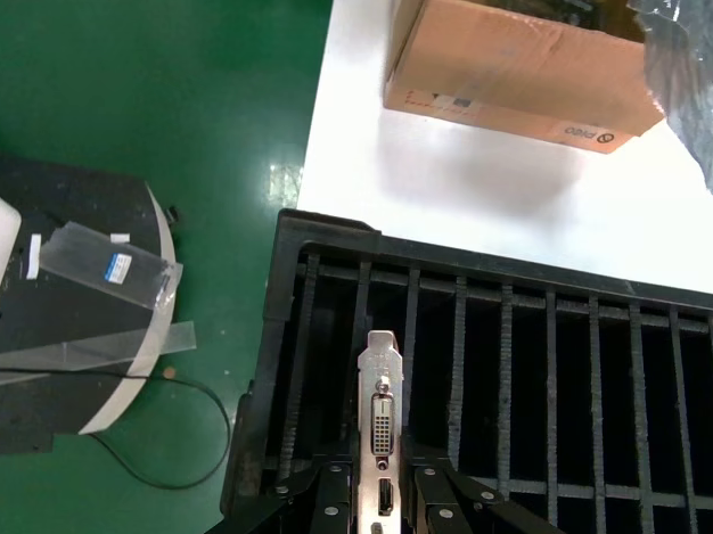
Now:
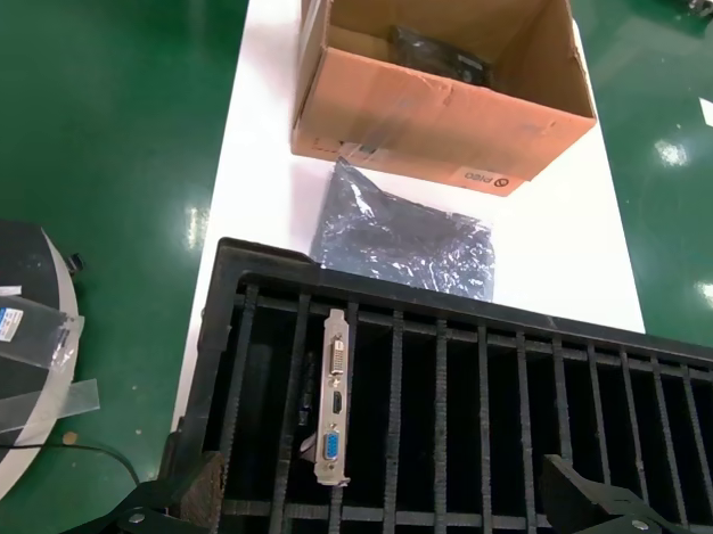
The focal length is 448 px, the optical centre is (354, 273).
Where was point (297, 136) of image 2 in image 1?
[390, 89]
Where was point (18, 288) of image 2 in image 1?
[127, 236]
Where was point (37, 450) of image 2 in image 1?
[143, 381]
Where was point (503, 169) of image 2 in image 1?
[610, 122]
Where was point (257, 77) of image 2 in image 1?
[350, 29]
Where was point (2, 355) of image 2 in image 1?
[116, 296]
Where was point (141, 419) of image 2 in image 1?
[229, 361]
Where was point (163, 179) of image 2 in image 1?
[250, 135]
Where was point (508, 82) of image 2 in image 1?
[622, 24]
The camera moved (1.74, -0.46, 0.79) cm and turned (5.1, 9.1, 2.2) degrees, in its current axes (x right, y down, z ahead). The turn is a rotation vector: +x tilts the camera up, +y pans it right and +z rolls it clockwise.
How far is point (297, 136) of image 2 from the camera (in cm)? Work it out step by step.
In image 1: (390, 89)
Lens distortion: small
Corrected for the turn = (390, 89) rotated by (-5.1, -9.1, -2.2) degrees = (313, 134)
Disparity in x = 313 - 297 = 16 px
Pixels from centre = 313 - 354 = -41 px
Depth = (focal length * move right - pixels from centre * move ahead) / disparity = (448 * 1.74 - (-41) * 0.79) / 16 = (779.52 - (-32.39)) / 16 = 811.91 / 16 = 50.7 cm
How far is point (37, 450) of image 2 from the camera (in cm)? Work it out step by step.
In image 1: (143, 381)
Lens distortion: small
Corrected for the turn = (143, 381) rotated by (-5.1, -9.1, -2.2) degrees = (46, 448)
Disparity in x = 46 - 37 = 9 px, too small to triangulate
Estimated depth: about 78.1 cm
